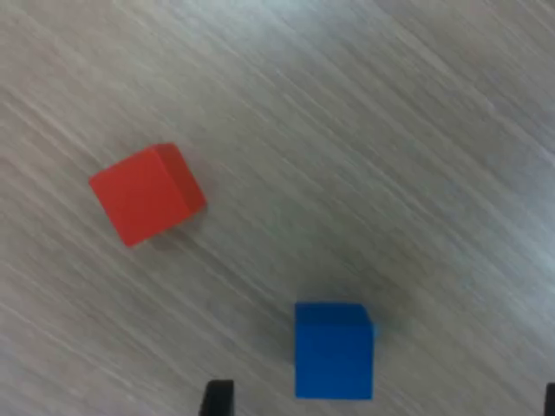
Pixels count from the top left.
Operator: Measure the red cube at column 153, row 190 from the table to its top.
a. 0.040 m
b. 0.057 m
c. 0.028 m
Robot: c
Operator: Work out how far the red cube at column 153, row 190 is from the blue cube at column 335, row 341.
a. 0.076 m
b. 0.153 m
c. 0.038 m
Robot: a
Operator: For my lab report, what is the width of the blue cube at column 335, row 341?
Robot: 0.025 m
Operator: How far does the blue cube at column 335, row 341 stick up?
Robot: 0.027 m
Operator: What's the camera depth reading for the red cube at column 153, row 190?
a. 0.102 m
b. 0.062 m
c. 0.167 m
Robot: c
